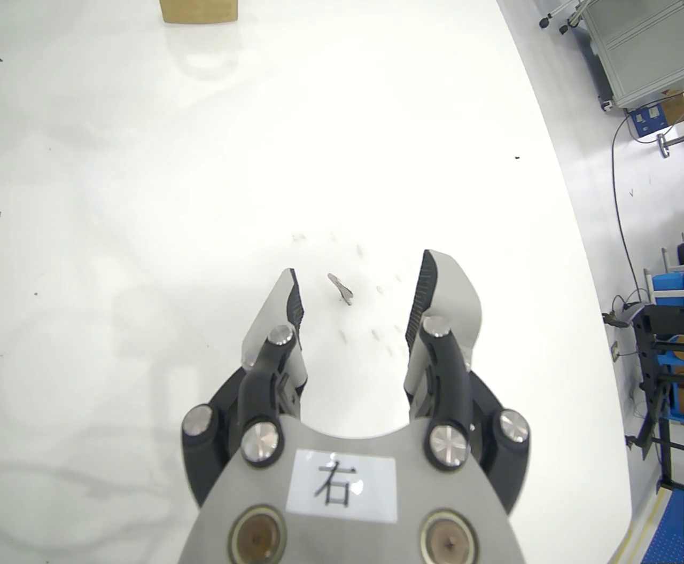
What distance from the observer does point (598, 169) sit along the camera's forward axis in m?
1.782

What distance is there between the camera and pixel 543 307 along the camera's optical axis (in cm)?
24.6

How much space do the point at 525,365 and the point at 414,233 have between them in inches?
6.58

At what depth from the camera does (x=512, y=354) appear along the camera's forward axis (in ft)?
0.736

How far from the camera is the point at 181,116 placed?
0.149 metres

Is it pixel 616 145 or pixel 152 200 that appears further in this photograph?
pixel 616 145

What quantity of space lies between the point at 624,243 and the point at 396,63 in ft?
8.750

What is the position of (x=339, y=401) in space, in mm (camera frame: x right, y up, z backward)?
(-5, -91, -164)

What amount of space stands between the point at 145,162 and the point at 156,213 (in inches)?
1.23

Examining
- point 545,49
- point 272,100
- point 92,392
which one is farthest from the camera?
point 545,49

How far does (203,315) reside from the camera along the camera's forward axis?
0.469ft

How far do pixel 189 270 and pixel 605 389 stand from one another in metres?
0.444

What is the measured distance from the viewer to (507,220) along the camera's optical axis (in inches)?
9.39

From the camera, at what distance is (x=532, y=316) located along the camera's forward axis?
238mm

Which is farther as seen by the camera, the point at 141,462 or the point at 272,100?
the point at 272,100

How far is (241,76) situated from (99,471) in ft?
0.827

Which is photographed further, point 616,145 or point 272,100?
point 616,145

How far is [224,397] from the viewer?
68mm

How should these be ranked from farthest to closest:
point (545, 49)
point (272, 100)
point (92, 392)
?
point (545, 49) → point (272, 100) → point (92, 392)

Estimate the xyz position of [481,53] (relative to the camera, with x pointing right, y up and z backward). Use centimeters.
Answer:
(13.8, 21.7, -25.1)

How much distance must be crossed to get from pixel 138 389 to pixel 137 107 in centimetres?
16.3

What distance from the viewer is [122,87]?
0.138 metres

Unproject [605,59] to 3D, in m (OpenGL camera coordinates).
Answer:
(2.100, 1.662, -1.841)
